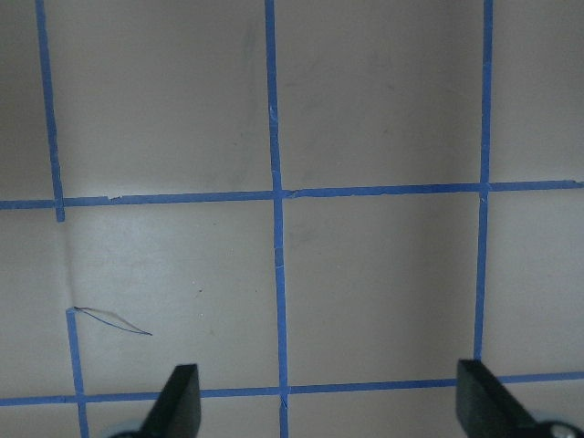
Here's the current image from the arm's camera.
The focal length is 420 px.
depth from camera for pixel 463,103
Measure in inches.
It's about 18.7 inches away.

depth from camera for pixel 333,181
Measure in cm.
I'd say 48.3 centimeters.

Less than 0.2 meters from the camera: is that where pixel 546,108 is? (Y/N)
N.

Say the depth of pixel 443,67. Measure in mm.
468 millimeters or so.

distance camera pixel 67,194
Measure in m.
Its depth is about 0.478 meters.

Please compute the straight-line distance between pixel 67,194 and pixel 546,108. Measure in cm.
Close to 54.9 centimeters.

